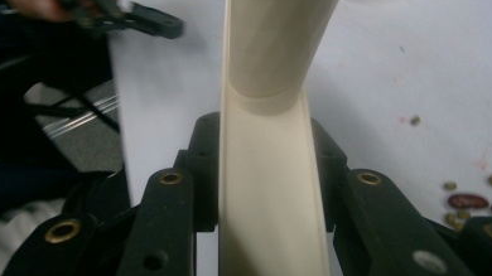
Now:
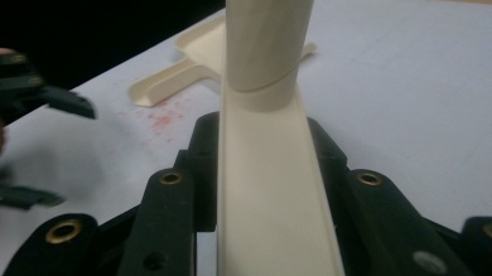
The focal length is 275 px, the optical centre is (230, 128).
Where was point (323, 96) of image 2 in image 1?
[475, 11]
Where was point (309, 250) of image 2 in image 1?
moved
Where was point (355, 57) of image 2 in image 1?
out of view
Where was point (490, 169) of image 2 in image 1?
out of view
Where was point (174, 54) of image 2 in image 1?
out of view
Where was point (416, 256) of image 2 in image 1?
on the gripper
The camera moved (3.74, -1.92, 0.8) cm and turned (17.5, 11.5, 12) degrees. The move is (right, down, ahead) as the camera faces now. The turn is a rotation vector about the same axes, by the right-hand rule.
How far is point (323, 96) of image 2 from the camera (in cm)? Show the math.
Same point in image 1: (475, 11)
Lens distortion: small
With the camera's turn undone = (475, 11) rotated by (-17.5, -11.5, -12) degrees = (360, 77)
Parallax in x = 360 − 323 = 37 px
Pixels from centre = 360 − 230 = 130 px
Depth = (focal length × move right − pixels from centre × move ahead) / parallax = (275 × 3.74 − 130 × 0.8) / 37 = (1028.5 − 104) / 37 = 924.5 / 37 = 25.0 cm
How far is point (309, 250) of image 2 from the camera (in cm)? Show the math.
Same point in image 1: it moved, so can't triangulate
Depth by eye ≈ 6.3 cm
